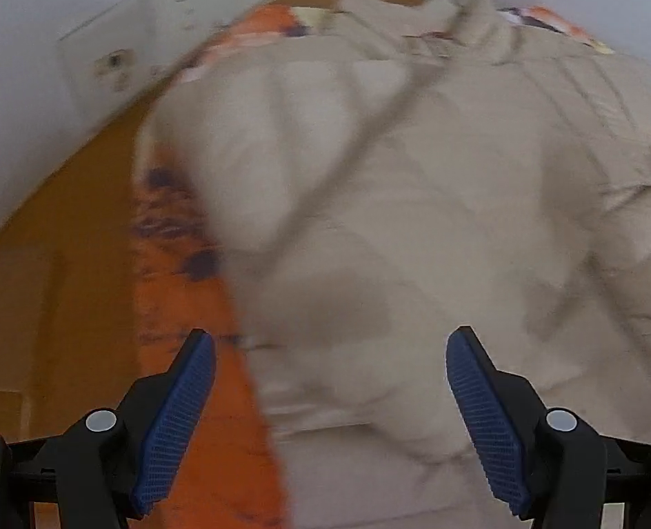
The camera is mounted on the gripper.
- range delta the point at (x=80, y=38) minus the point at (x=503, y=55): -6.8 cm
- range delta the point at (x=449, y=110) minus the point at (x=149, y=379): 17.9 cm
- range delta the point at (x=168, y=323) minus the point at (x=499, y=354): 3.7 cm
